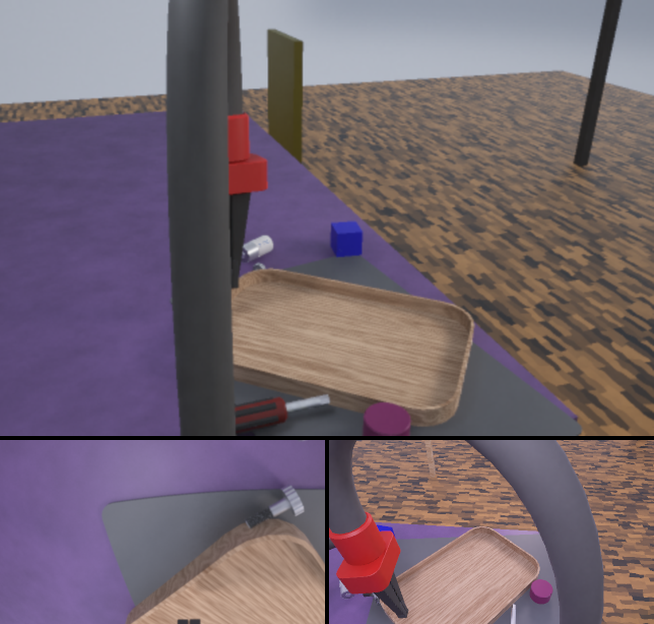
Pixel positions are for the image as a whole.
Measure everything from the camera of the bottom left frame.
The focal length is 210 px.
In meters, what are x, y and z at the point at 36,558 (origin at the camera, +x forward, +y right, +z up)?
(0.190, -0.127, -0.024)

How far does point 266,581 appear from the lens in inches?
6.13

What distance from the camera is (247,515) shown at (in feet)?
0.438

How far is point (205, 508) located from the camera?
13.6cm

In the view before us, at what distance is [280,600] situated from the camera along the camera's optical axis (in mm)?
165

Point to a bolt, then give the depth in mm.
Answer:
[279,507], 113 mm

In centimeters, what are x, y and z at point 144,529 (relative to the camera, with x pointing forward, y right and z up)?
(15.2, -1.3, 0.2)

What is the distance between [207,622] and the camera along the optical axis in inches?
7.54

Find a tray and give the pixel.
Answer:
(253, 611)

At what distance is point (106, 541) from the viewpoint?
0.165 meters

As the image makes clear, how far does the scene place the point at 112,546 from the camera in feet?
0.538

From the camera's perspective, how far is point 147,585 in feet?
0.590
